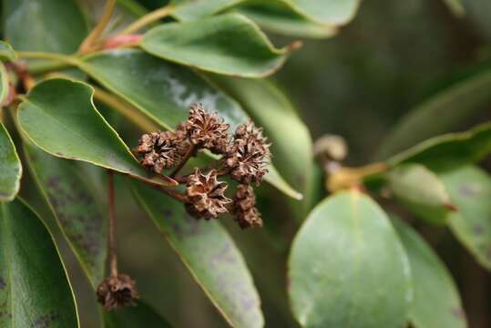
### Is the spot at (x=62, y=170) further back in the scene than the brown seed capsule at pixel (x=248, y=154)? (yes/no)
Yes.

### Identify the one closer to the camera: the dried fruit cluster at pixel (x=206, y=180) or the green stem at pixel (x=148, y=19). Reply in plain English.
The dried fruit cluster is the nearer one.

### What's the distance to the glossy green leaf at pixel (x=166, y=93) from the camera position, in inches? Reply in plain English.
Around 11.8 in.

### Which is farther away in this picture, the spot at (x=483, y=16) or the thin stalk at pixel (x=112, y=226)? Reply in plain English.
The spot at (x=483, y=16) is more distant.

### How far from the camera would you say the spot at (x=207, y=261) is, in inches? Reply in plain English.
11.9 in from the camera.

### what is distance of the spot at (x=261, y=91) to the camera
I need it in inches. Reply in plain English.
Approximately 13.4 in.

### Estimate the true distance between the glossy green leaf at pixel (x=166, y=93) and the thin stalk at pixel (x=112, y=226). I need it in inches. Reply in plain English.
1.8 in

